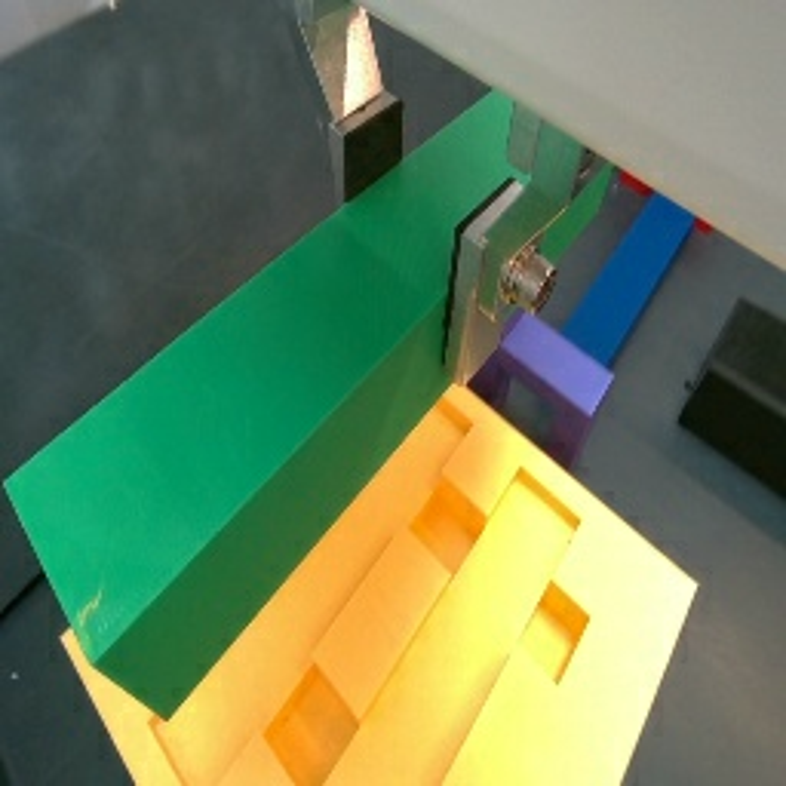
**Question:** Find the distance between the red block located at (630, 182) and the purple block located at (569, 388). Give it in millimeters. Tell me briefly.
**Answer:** Best guess: 292 mm.

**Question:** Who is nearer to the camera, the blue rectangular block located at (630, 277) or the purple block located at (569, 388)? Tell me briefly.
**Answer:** The purple block is nearer the lens.

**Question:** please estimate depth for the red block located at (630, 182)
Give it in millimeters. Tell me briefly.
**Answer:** Close to 487 mm.

